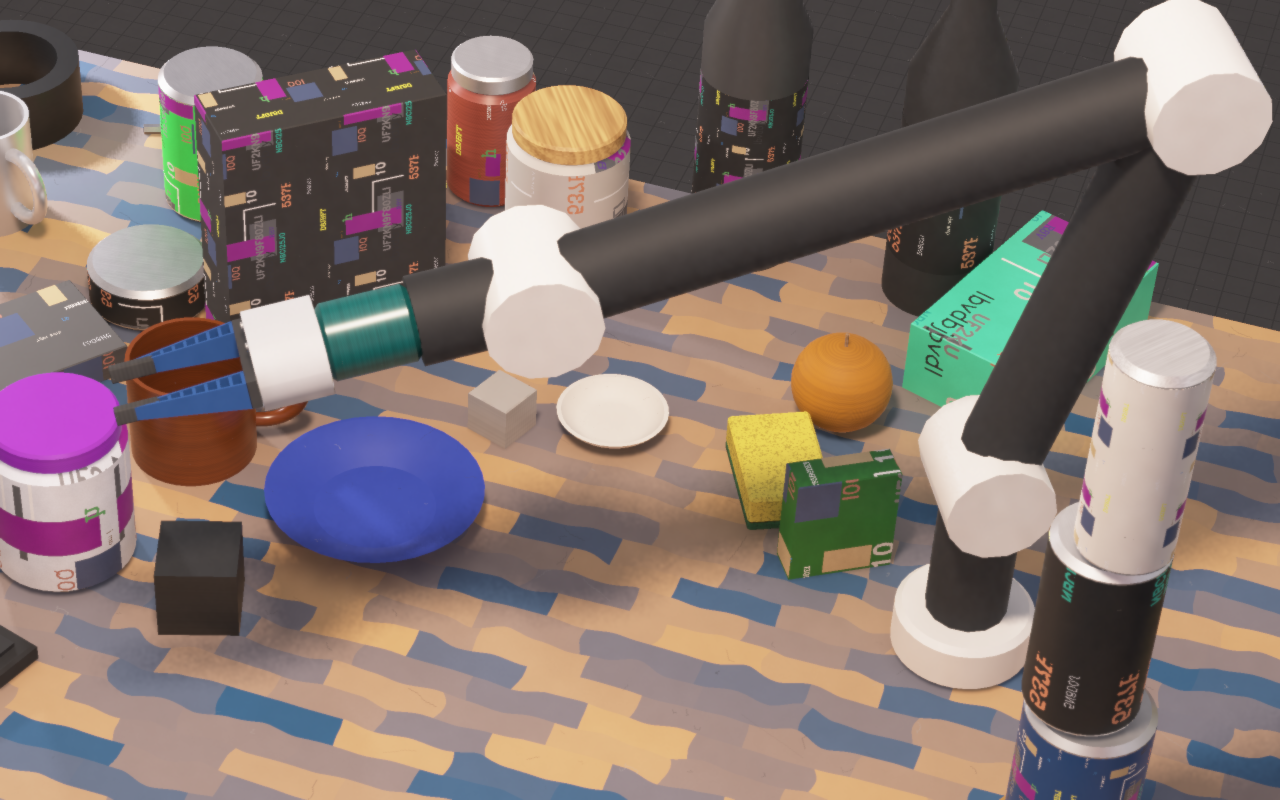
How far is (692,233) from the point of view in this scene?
5.407 feet

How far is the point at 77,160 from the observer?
2245mm

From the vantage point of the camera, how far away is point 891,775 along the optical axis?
180.8 centimetres

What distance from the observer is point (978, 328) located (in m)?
2.050

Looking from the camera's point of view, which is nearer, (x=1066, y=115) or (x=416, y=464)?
(x=1066, y=115)

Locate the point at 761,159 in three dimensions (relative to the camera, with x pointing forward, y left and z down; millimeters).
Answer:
(2117, -85, -169)

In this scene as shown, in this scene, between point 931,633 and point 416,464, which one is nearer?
point 931,633

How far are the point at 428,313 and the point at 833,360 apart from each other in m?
0.437

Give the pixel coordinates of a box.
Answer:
(838, 513)

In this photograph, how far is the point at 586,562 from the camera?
1938mm

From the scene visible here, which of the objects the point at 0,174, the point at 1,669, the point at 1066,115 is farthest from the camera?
the point at 0,174

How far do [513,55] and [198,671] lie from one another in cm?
55.9

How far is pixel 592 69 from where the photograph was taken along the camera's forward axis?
394.2cm

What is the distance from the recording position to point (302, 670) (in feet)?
6.073

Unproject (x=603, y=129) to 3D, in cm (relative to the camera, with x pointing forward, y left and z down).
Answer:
(209.5, 2.5, -18.8)

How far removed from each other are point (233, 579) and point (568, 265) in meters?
0.334

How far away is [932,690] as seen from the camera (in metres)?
1.865

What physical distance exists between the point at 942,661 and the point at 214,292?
558mm
